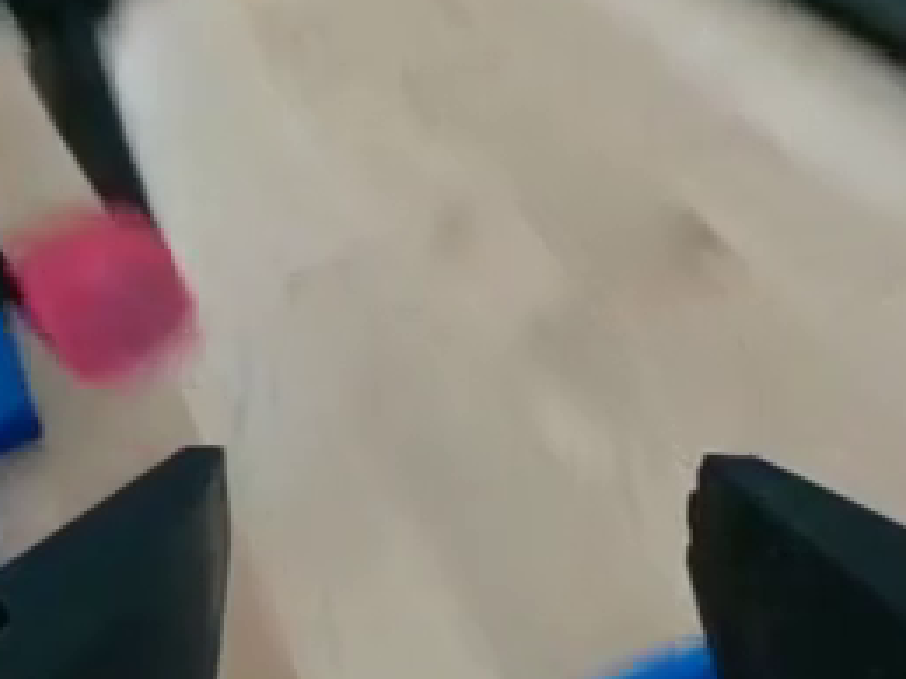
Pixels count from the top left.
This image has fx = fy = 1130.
the small red plug block at (96, 267) - width (inches): 1.4
camera depth of the small red plug block at (96, 267) (inches): 10.0
